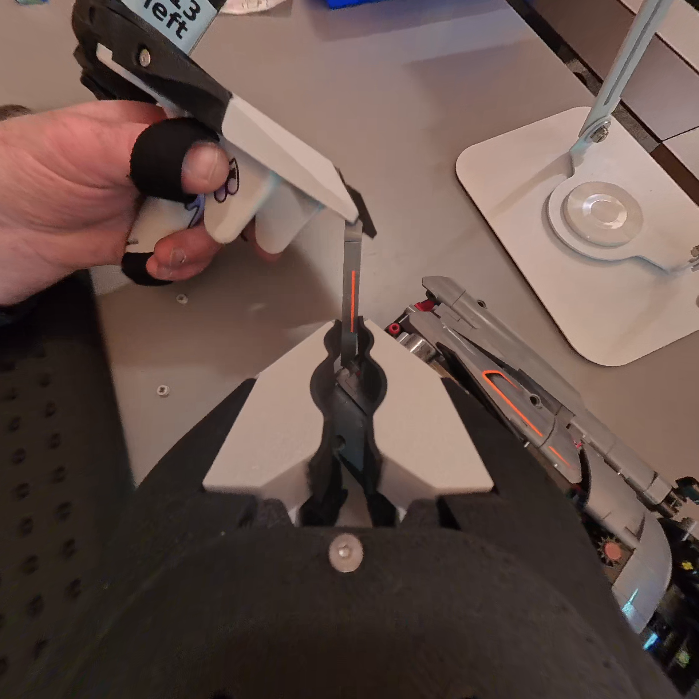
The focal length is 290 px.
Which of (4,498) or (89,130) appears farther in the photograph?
(4,498)

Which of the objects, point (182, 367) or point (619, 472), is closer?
point (619, 472)

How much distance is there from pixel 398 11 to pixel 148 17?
12.39 inches

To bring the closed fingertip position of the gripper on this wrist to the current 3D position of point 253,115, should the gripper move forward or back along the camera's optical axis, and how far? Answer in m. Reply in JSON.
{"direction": "back", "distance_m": 0.035}

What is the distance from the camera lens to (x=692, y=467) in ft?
0.654

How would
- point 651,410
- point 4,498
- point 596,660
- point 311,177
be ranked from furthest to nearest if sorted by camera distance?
point 651,410 → point 4,498 → point 311,177 → point 596,660

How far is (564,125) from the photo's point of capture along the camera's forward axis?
27.8 cm

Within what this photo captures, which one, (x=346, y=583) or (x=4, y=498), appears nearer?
(x=346, y=583)

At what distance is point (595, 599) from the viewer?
0.048 m

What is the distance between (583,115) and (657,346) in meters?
0.231

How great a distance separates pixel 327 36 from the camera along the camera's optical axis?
12.63 inches

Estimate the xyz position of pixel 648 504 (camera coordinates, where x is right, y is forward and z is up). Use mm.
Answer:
(156, 153, -81)

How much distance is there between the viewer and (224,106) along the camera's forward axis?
11.5 cm

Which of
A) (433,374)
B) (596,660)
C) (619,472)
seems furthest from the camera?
(619,472)

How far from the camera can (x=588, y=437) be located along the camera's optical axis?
0.493 feet

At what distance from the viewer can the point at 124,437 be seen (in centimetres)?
21.0

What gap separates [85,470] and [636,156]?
0.505m

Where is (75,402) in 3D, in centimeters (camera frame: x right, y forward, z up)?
(-18.5, 19.8, -3.6)

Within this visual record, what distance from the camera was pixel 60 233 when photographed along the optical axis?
0.166 m

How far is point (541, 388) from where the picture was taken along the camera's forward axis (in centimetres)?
15.4

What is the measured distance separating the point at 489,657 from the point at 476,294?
23.2 cm

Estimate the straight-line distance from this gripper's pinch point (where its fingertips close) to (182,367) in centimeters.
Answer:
14.9

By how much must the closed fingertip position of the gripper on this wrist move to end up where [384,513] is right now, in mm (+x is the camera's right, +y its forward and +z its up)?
(22, 41, -123)

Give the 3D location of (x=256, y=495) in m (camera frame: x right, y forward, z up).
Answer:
(-0.020, 0.062, -0.031)

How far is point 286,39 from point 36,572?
50.5cm

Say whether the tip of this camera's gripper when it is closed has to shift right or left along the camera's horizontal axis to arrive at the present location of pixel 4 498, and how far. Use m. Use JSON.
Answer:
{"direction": "left", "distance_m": 0.214}

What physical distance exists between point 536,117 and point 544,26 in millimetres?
142
